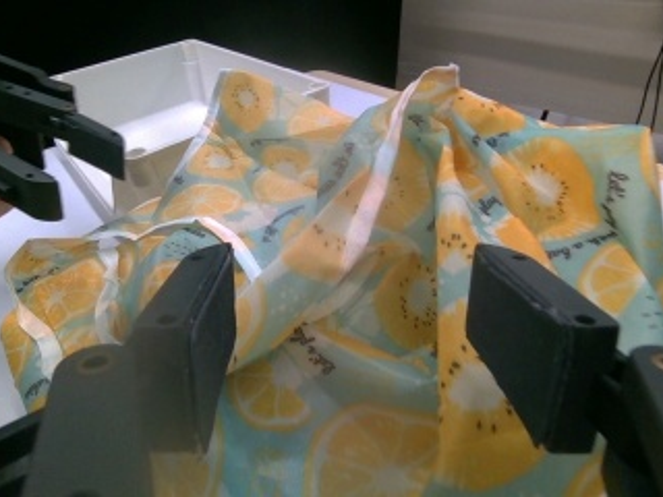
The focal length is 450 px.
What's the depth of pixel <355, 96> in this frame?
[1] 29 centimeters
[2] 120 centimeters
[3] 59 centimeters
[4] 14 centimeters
[3] 59 centimeters

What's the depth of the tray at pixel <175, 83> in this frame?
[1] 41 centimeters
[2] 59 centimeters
[2] 59 centimeters

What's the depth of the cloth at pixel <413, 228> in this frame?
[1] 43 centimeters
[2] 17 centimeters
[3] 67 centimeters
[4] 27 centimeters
[2] 17 centimeters

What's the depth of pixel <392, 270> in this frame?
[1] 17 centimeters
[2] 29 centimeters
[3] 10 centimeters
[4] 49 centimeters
[1] 17 centimeters

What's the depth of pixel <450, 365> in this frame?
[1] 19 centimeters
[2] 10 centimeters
[2] 10 centimeters

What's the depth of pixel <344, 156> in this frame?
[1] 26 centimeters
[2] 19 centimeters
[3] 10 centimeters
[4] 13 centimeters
[2] 19 centimeters

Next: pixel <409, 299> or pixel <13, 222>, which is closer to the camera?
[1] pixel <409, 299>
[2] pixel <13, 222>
[1] pixel <409, 299>

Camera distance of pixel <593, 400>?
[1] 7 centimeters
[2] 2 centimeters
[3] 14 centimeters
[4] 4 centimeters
[1] 7 centimeters

